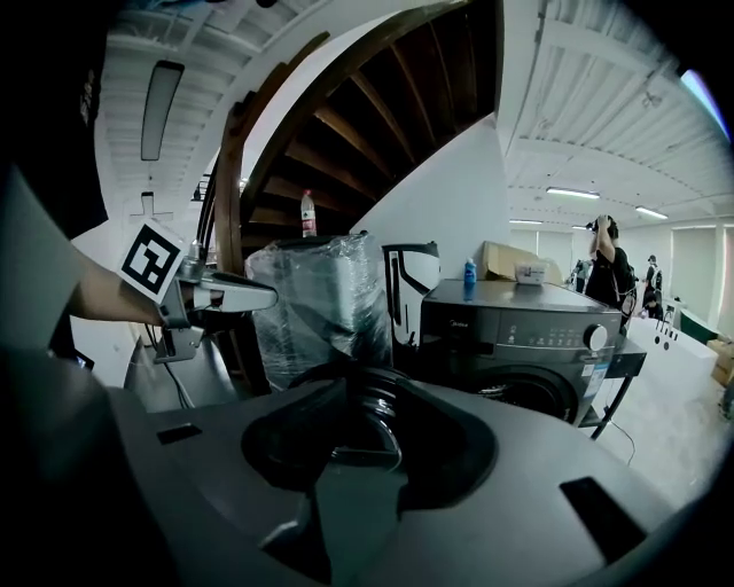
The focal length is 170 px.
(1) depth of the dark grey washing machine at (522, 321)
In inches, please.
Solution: The dark grey washing machine at (522, 321) sits about 13.2 inches away.
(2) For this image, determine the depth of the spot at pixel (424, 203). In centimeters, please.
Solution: Approximately 158.8 centimeters.
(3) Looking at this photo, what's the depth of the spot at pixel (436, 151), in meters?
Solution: Close to 1.391 meters.
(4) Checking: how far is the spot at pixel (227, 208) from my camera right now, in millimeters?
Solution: Roughly 892 millimeters from the viewpoint.
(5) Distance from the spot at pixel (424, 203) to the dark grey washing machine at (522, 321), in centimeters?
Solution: I'd say 160.8 centimeters.
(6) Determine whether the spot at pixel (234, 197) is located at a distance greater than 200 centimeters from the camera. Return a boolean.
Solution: false
